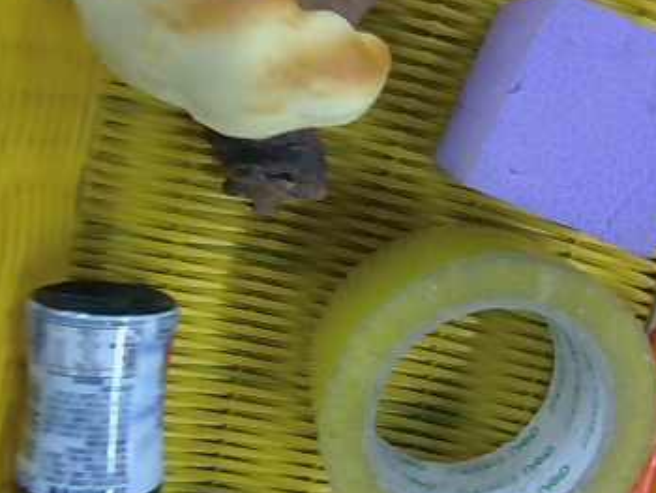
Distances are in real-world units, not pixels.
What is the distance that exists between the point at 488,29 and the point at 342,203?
0.255 ft

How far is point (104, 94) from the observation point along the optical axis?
0.959 feet

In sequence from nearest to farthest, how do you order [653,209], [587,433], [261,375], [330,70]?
[330,70], [653,209], [587,433], [261,375]

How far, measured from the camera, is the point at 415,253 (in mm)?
287

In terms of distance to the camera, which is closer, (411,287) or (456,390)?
(411,287)

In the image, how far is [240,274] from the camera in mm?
314

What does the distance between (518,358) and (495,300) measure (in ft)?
0.231

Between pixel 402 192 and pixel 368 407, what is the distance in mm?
84

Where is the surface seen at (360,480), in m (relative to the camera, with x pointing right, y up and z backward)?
(0.010, -0.075, -0.278)

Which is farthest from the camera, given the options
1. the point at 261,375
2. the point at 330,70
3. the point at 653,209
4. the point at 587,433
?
the point at 261,375

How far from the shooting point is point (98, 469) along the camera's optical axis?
10.36 inches

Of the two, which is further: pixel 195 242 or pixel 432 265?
pixel 195 242

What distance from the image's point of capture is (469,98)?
0.290m

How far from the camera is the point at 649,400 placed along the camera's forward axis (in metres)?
0.285

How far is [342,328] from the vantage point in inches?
11.03

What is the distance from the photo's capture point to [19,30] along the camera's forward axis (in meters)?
0.243

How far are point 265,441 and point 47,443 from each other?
0.300 ft

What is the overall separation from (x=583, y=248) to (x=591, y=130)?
85 mm

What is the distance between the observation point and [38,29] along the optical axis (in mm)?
251

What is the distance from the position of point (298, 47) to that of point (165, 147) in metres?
0.086

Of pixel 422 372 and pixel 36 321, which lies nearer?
pixel 36 321

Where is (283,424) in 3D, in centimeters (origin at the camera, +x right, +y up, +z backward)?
(-1.7, -6.8, -32.8)

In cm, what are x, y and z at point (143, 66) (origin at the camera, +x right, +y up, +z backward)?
(-5.0, 4.9, -23.5)
